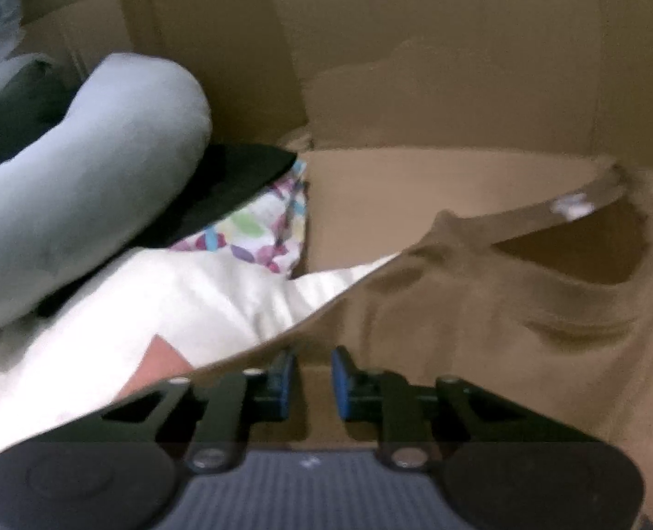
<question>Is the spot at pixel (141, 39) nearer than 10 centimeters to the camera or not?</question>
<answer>No</answer>
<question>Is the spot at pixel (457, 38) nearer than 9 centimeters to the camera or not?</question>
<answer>No</answer>
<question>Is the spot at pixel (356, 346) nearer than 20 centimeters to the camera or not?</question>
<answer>Yes</answer>
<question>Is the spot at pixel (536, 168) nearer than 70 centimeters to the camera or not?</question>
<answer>Yes</answer>
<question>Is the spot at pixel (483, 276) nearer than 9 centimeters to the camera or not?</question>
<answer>No</answer>
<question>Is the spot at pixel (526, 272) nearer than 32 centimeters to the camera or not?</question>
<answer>Yes</answer>
